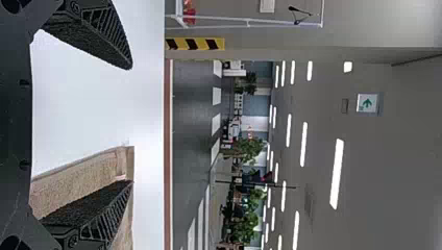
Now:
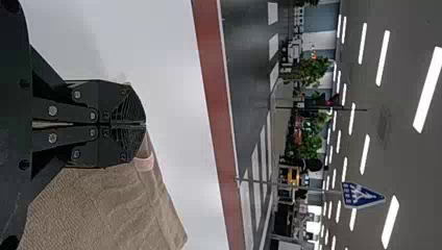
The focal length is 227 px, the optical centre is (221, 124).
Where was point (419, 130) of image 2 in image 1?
[334, 207]
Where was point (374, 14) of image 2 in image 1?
[297, 108]
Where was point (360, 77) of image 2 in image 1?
[288, 158]
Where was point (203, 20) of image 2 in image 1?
hidden
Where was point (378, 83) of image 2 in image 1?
[302, 165]
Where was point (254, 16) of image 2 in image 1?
[201, 96]
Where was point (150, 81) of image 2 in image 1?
[131, 143]
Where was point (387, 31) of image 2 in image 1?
[305, 123]
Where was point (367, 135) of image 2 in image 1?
[297, 212]
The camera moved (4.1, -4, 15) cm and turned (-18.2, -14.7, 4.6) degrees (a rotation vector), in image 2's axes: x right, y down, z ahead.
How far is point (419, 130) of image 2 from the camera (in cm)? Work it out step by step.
Same point in image 1: (334, 207)
Lens distortion: small
Without the rotation = (334, 207) rotated by (18.2, 14.7, -4.6) degrees = (413, 126)
Parallax in x = 413 - 419 = -6 px, too small to triangulate
Estimated depth ≈ 339.7 cm
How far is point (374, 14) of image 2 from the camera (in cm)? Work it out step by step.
Same point in image 1: (297, 108)
Lens distortion: small
Without the rotation = (297, 108) rotated by (18.2, 14.7, -4.6) degrees = (376, 12)
Parallax in x = 376 - 374 = 2 px, too small to triangulate
Estimated depth ≈ 613.6 cm
